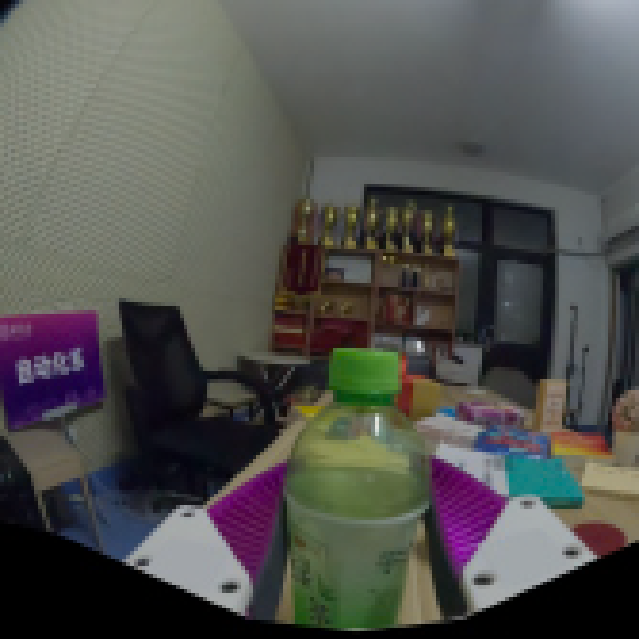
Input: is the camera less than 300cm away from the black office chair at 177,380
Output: yes
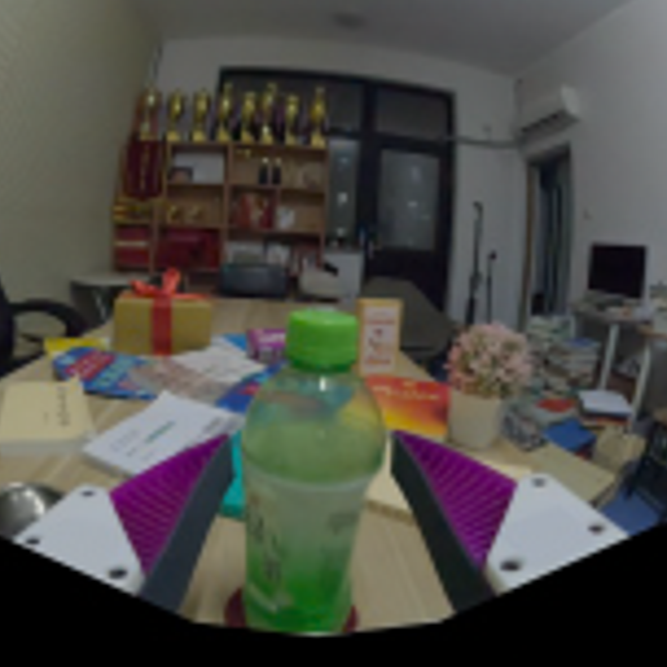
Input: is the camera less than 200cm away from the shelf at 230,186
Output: no
